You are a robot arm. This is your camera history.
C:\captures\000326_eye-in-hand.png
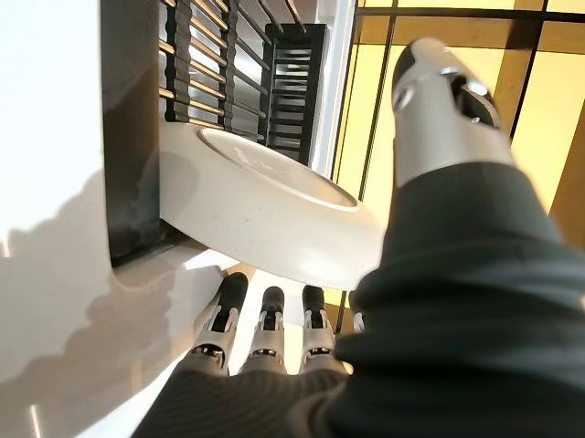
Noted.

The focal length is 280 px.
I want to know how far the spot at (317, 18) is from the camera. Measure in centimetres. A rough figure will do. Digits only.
37

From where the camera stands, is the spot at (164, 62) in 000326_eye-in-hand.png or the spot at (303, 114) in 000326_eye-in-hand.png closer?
spot at (164, 62) in 000326_eye-in-hand.png

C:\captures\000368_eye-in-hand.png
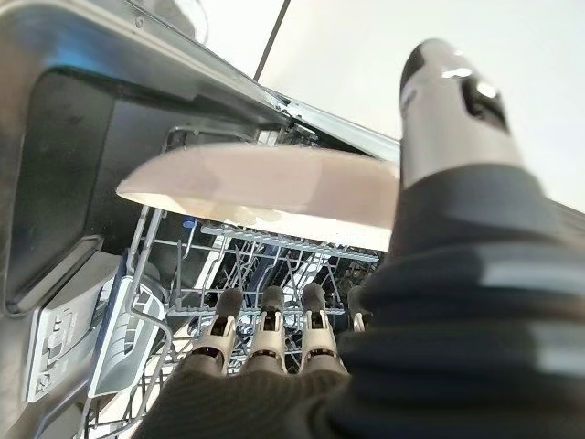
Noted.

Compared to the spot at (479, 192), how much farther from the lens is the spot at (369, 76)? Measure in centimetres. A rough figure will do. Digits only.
29

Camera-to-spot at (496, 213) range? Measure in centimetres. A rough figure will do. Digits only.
5

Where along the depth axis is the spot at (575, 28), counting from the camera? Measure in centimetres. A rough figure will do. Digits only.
20

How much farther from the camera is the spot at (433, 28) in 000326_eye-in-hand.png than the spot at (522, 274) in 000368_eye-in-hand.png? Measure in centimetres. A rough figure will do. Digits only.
41

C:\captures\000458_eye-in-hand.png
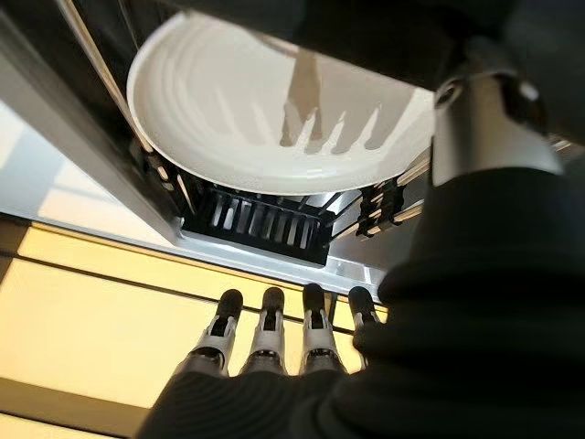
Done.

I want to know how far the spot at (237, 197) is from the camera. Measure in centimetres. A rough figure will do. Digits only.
38

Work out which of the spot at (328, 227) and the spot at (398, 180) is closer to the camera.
spot at (398, 180)

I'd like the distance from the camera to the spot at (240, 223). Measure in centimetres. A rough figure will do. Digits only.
38

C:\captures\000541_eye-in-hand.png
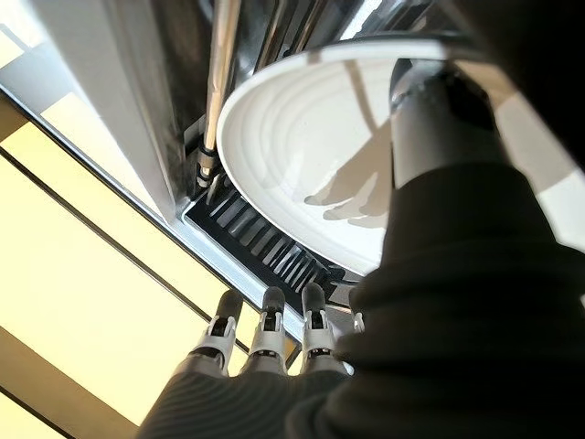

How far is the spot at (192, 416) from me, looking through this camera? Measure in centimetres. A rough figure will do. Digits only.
6

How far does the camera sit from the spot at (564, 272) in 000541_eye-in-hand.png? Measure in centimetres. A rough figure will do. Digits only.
5

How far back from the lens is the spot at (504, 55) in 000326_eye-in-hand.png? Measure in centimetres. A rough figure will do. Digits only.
44

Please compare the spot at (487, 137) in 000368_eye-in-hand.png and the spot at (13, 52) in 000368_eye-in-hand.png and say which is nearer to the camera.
spot at (487, 137) in 000368_eye-in-hand.png

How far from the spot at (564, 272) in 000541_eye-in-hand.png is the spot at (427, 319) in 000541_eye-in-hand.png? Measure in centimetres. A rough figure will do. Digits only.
2

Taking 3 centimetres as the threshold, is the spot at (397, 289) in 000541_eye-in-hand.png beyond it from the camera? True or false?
true

